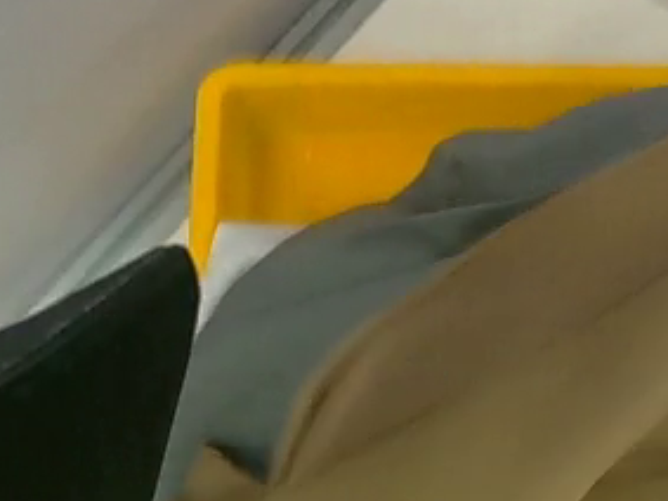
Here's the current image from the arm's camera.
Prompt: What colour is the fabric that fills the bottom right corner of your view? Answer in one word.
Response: Tan

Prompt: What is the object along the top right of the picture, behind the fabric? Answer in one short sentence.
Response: It is a yellow plastic bin, partly hidden by the cloth.

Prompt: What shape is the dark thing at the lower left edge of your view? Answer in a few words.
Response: A tapered wedge with a rounded tip

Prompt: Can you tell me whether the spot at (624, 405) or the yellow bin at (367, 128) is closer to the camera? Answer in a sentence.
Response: Pretty sure it's the spot at (624, 405).

